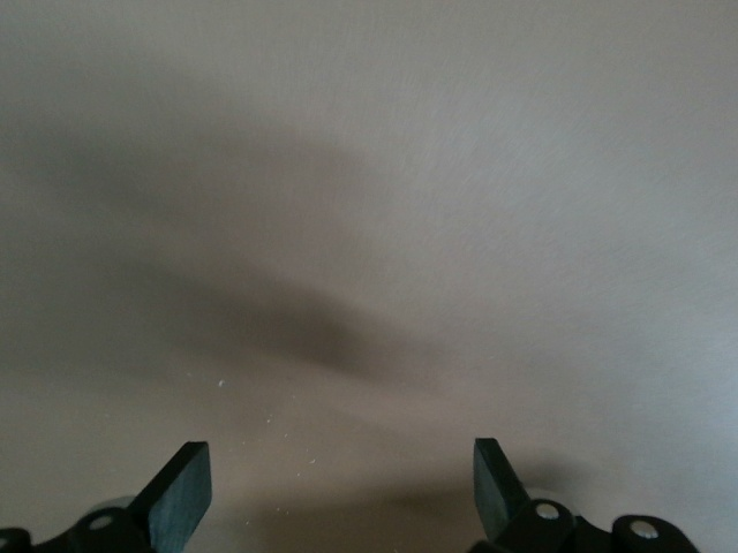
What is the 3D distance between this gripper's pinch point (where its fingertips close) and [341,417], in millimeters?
71

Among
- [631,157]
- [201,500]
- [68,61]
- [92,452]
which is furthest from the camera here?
[92,452]

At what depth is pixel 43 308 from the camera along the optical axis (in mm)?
206

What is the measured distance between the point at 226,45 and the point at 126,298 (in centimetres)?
12.1

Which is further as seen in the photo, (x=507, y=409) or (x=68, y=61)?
(x=507, y=409)

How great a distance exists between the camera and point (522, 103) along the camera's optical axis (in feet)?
0.642

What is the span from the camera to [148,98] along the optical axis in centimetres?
18.4

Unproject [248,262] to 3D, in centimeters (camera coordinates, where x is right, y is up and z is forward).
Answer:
(-5.8, 0.9, 20.7)

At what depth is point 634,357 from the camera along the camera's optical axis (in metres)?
0.238

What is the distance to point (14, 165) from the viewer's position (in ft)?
0.615

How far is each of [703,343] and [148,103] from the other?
0.298 metres

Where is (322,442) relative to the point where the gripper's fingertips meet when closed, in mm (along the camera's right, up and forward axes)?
(-17, -24, 74)

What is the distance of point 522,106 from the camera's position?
19.6 centimetres

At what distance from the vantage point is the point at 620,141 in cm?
20.4

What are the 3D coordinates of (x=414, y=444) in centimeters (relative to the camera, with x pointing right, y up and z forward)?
(2.3, -8.9, 24.3)

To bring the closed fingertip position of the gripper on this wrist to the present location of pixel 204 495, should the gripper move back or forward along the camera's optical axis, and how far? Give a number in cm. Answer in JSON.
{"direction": "back", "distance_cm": 1.9}

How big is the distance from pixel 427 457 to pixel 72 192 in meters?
0.217

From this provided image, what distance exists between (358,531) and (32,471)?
0.176m

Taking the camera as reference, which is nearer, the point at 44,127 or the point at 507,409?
the point at 44,127

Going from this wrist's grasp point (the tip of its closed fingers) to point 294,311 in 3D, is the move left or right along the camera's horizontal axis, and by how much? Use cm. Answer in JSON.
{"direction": "left", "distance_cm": 2.7}

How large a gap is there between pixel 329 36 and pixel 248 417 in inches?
7.24

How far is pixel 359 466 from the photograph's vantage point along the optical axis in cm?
24.5

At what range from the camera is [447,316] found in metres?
0.223

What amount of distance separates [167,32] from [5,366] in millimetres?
173

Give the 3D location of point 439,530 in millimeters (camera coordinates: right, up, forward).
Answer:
(40, -147, 262)

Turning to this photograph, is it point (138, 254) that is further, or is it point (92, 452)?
point (92, 452)

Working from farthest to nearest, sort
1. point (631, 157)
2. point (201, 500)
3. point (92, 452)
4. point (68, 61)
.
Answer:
point (92, 452), point (631, 157), point (68, 61), point (201, 500)
